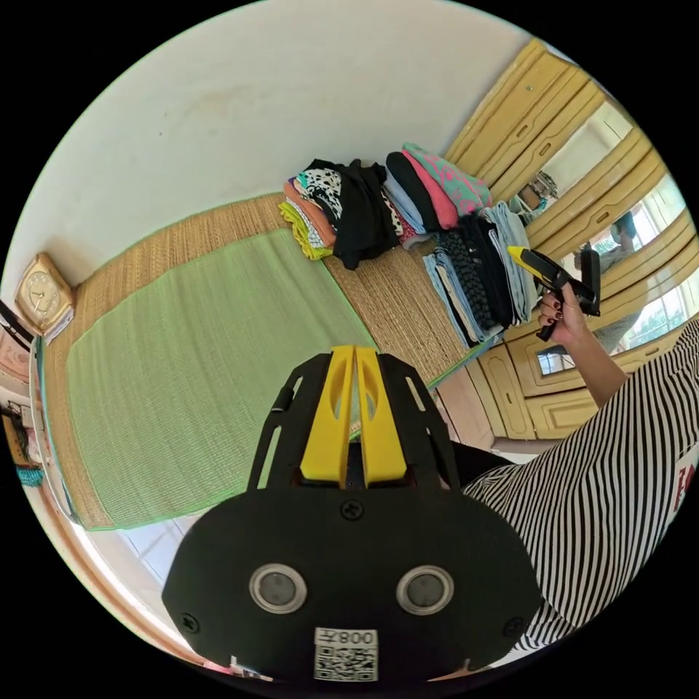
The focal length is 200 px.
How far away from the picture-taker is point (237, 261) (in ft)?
1.744

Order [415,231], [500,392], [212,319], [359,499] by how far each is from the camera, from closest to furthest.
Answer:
[359,499] → [212,319] → [415,231] → [500,392]

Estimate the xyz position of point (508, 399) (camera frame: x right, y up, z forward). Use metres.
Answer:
(0.996, -0.278, 1.079)

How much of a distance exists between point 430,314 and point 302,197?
59.2cm

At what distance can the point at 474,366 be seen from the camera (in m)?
1.256

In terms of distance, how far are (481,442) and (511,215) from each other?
4.646 feet

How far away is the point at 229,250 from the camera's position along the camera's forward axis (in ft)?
1.744

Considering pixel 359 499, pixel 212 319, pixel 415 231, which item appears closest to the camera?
pixel 359 499

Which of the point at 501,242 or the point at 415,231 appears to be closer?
the point at 501,242

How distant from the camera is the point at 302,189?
52.9 centimetres

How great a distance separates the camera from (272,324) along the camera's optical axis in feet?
1.699

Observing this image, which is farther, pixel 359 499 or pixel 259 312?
pixel 259 312

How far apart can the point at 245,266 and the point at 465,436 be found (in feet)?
5.024

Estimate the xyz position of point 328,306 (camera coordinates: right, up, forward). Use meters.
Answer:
(-0.077, 0.144, 0.580)

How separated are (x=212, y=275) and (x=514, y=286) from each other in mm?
934

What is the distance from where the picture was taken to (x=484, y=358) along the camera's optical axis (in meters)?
1.166

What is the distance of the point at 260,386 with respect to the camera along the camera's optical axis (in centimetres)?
46.9

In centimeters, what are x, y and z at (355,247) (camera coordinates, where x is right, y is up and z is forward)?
(0.3, 31.0, 53.7)

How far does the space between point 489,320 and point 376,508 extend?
2.413ft

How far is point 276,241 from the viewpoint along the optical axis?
58.7 cm

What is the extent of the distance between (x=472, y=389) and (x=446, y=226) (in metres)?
1.114

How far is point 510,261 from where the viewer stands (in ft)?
1.573

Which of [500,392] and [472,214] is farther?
[500,392]
